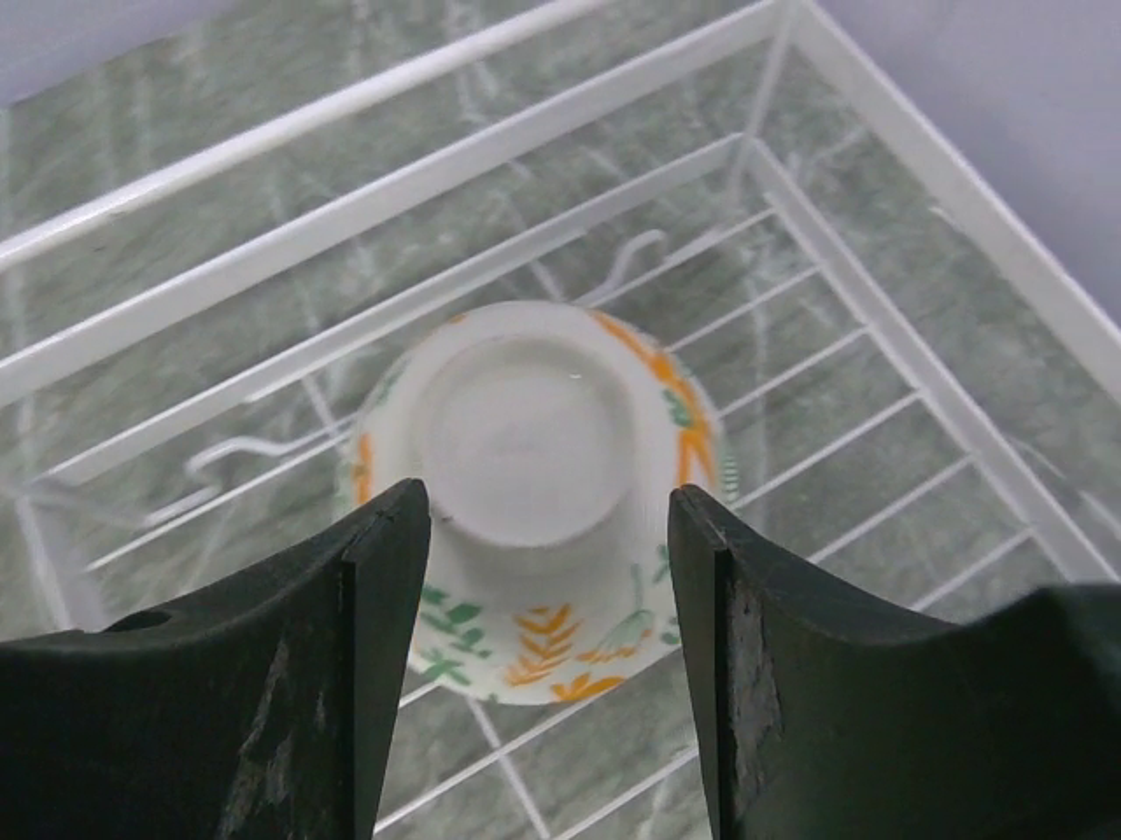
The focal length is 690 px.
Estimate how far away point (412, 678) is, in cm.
23.8
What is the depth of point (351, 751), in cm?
9.9
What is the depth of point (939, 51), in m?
0.320
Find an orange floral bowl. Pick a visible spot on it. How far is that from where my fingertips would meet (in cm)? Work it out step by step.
Where the fingertips would meet: pixel (559, 493), depth ≈ 14.9 cm
Orange floral bowl: pixel (547, 424), depth ≈ 16.5 cm
Ahead = object depth − fingertip depth = 16.5 − 14.9 = 1.6 cm
Right of the fingertips ≈ -0.3 cm
Down from the fingertips ≈ -1.5 cm
Straight-line distance = √(ahead² + right² + down²) = √(1.6² + (-0.3)² + (-1.5)²) = 2.2 cm
